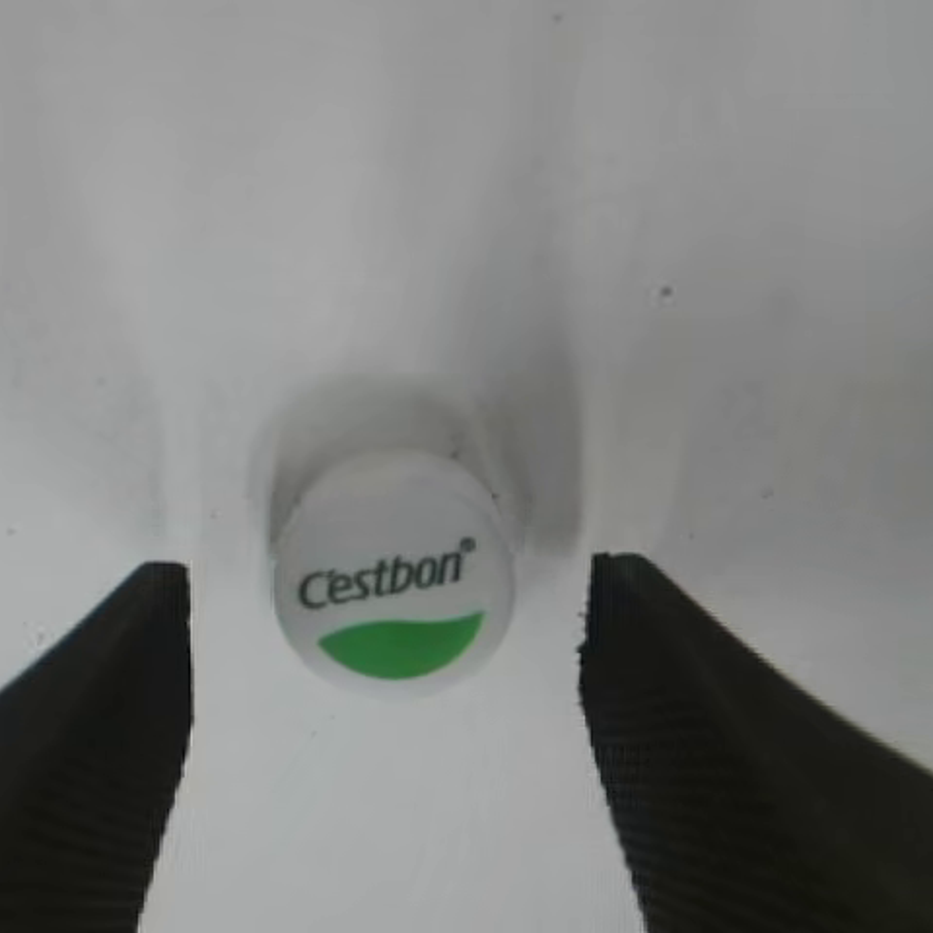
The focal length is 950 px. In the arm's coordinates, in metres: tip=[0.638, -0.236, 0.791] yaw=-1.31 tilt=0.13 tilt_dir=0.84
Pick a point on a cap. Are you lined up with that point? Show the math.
Cap: pixel (391, 568)
Where the gripper would land: (391, 631)
Offset right in the picture ≈ 0.000 m
Offset up in the picture ≈ 0.009 m
Picture right, in the arm's axes = (cos(yaw), sin(yaw)) = (cos(-1.31), sin(-1.31)) = (0.258, -0.966)
Picture up, in the arm's axes = (-sin(yaw), cos(yaw)) = (0.966, 0.258)
Move = offset right × picture right + offset up × picture up = 0.000 × (0.258, -0.966) + 0.009 × (0.966, 0.258) = (0.009, 0.002) m
New position = tip + move = (0.638, -0.236) + (0.009, 0.002) = (0.647, -0.234) m
Distance to move = √(0.009² + 0.002²) = 0.009 m
Lined up (within 0.02 m)? 0.009 < 0.02, so yes
